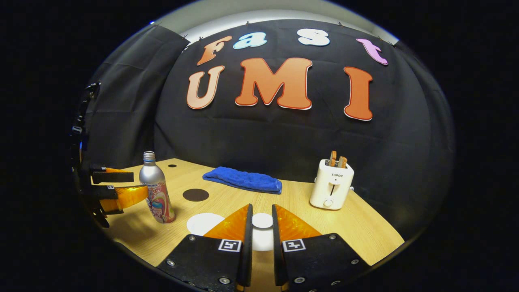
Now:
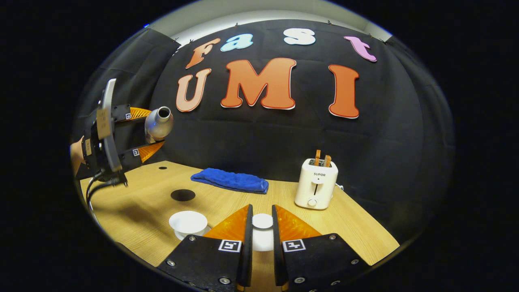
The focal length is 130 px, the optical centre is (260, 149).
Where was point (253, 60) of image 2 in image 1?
[268, 58]
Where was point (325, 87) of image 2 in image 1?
[341, 89]
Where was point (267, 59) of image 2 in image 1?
[283, 58]
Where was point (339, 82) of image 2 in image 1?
[354, 84]
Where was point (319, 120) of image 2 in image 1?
[334, 121]
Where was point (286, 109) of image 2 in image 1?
[303, 109]
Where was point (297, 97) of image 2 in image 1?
[314, 98]
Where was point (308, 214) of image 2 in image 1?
[323, 214]
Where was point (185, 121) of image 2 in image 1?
[197, 118]
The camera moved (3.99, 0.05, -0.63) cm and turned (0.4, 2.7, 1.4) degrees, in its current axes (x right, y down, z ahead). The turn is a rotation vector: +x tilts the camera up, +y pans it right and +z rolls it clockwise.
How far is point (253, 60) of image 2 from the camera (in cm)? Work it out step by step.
Match in image 1: (268, 58)
Lens distortion: too large to triangulate
Depth ≈ 52.3 cm
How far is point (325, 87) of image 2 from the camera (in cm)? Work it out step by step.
Match in image 1: (341, 89)
Lens distortion: too large to triangulate
Depth ≈ 45.7 cm
